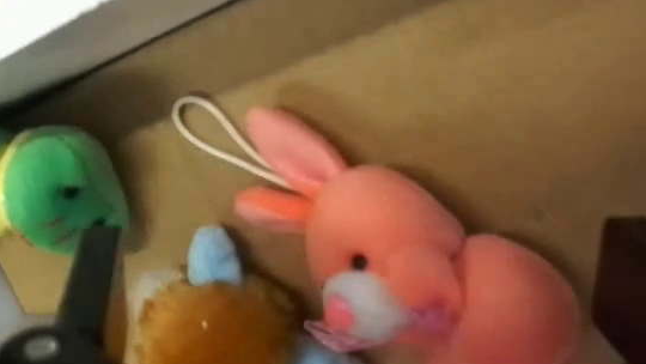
**How far is the green-and-yellow toy seen at [61, 190] from me, looking through this camera, in cm? A rough figure will do.**
23 centimetres

**Check whether pixel [365, 273] lies at a greater depth than pixel [59, 104].**
No

**How much distance separates the camera from the brown plush toy seen at [215, 346], in cm? A rough figure will do.**
22 centimetres

**What depth does the camera see the pink rabbit toy seen at [515, 316] at, in cm? A rough figure will do.**
19 centimetres

**Depth of pixel [620, 176] from the viewer, in cm? A rough figure will do.**
19 centimetres

